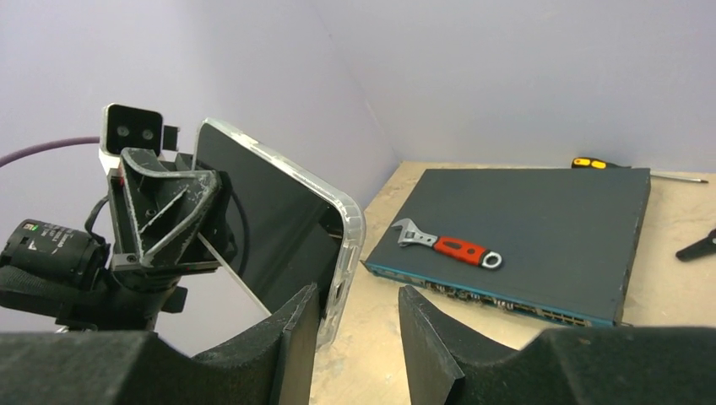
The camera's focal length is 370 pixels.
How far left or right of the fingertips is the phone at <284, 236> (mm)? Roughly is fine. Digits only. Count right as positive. -35
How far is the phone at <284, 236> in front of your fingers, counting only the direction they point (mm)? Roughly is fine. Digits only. 22
